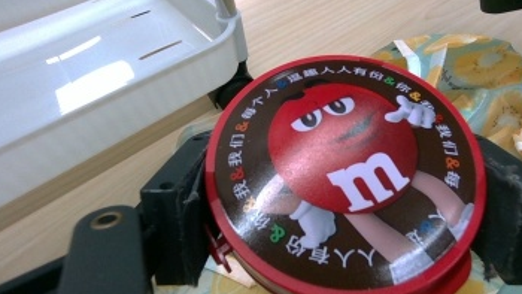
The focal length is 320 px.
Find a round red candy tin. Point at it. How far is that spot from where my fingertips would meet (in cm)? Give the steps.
Where the fingertips would meet: at (334, 147), depth ≈ 11.4 cm
Round red candy tin: at (345, 172), depth ≈ 7.6 cm
Ahead = object depth - fingertip depth = 7.6 - 11.4 = -3.8 cm
Right of the fingertips ≈ -0.1 cm
Down from the fingertips ≈ 0.4 cm
Total distance = √(ahead² + right² + down²) = √((-3.8)² + (-0.1)² + 0.4²) = 3.8 cm
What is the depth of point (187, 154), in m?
0.084
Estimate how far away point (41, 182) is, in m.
0.178
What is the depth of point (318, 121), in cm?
8.5
